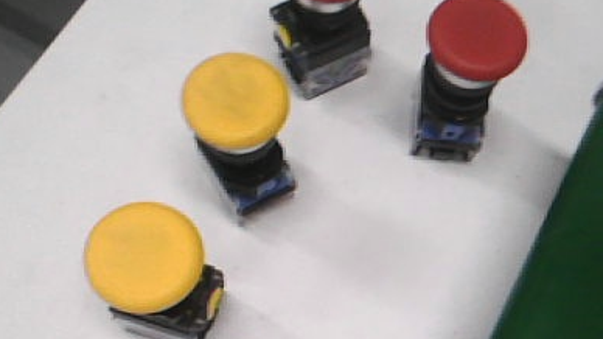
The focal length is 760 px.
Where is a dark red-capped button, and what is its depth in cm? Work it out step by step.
Location: (476, 33)
Edges: (428, 36), (526, 36)
Size in pixels = 526 - 428 = 98 px
True size: about 3.7 cm
Depth = focal length * true size / size in pixels = 760 * 3.7 / 98 = 28.7 cm
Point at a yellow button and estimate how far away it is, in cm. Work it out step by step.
Location: (145, 255)
Edges: (84, 258), (202, 258)
Size in pixels = 202 - 84 = 118 px
True size: about 3.7 cm
Depth = focal length * true size / size in pixels = 760 * 3.7 / 118 = 23.8 cm
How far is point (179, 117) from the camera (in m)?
0.350
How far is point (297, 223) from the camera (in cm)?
33.7
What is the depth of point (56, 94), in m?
0.349
